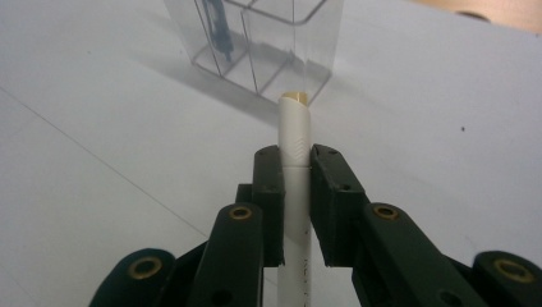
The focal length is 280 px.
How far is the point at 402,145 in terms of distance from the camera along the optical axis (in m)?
0.208

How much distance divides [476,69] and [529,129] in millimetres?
66

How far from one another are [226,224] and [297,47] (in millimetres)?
133

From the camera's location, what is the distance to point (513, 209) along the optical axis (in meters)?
0.179

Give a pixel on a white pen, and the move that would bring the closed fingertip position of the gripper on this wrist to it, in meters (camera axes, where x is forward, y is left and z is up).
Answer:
(294, 159), offset (-0.016, 0.000, 0.004)

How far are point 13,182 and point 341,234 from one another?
27.1 centimetres

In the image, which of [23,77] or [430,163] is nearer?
[430,163]

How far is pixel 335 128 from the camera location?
221 millimetres

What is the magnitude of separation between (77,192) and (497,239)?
29.4cm

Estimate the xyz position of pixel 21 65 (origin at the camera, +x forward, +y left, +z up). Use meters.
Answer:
(0.290, 0.262, 0.091)

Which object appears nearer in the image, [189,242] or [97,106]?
[189,242]

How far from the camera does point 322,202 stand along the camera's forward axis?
0.271 feet

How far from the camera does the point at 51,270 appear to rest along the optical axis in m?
0.187

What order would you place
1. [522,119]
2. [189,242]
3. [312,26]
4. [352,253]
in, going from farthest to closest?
[522,119] → [189,242] → [312,26] → [352,253]

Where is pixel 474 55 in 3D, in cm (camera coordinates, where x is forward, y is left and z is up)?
(24.6, -18.3, 8.7)

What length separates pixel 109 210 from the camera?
0.204 metres

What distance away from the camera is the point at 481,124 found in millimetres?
211

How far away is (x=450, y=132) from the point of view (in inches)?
8.27
